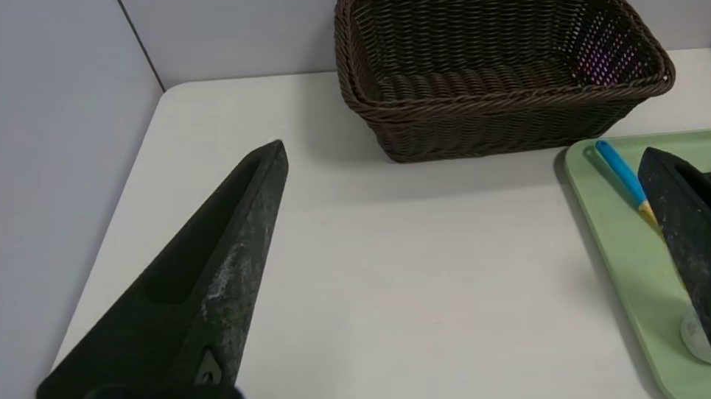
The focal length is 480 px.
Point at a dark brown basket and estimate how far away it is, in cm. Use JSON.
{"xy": [494, 66], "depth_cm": 56.7}
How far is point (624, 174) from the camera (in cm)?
44.2
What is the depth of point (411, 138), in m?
0.432
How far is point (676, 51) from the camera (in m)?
0.616
